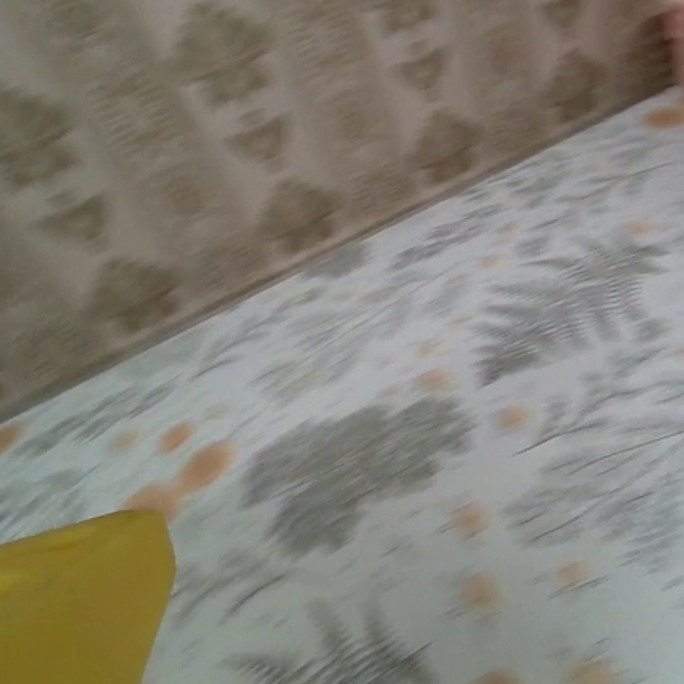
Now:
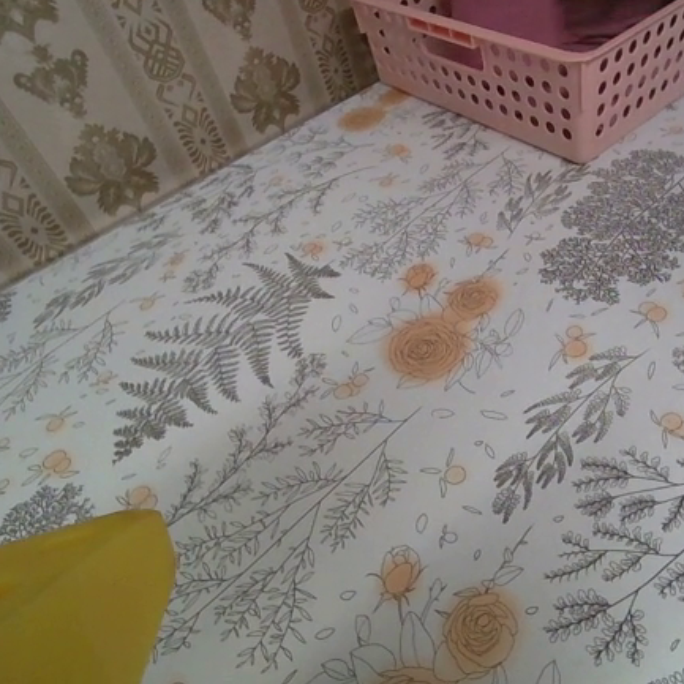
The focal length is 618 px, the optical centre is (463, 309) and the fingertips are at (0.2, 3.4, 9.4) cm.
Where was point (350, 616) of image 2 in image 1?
out of view
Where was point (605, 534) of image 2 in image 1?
out of view
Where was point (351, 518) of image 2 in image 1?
out of view
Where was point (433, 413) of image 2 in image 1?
out of view
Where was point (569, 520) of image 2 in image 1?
out of view
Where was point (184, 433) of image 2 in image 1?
[541, 371]
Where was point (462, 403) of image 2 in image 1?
out of view
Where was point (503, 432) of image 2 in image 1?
out of view
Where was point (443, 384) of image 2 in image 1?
out of view
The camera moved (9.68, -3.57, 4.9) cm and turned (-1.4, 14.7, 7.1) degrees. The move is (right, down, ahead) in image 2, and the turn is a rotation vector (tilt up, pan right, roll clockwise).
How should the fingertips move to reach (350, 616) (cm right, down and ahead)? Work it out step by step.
Same point in image 1: out of view, so can't triangulate
Estimated depth ≈ 23.4 cm
Right of the camera ≈ -4.3 cm
Down from the camera ≈ 11.8 cm
From the fingertips = (right, down, depth) − fingertips = (-4.3, 11.8, 23.4) − (0.2, 3.4, 9.4) = (-4.5, 8.4, 14.0) cm
If I closed now, would that point be between the fingertips? no
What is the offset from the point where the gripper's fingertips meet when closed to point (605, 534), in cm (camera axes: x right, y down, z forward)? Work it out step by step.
Same point in image 1: out of view, so can't triangulate
Estimated depth ≈ 24.3 cm
Right of the camera = (x − centre x) × depth / focal length = (605 − 463) × 24.3 / 618 = 5.6 cm
Down from the camera = (y − centre y) × depth / focal length = (534 − 309) × 24.3 / 618 = 8.8 cm
From the fingertips = (right, down, depth) − fingertips = (5.6, 8.8, 24.3) − (0.2, 3.4, 9.4) = (5.4, 5.4, 14.9) cm
If I closed now, would that point be between the fingertips? no
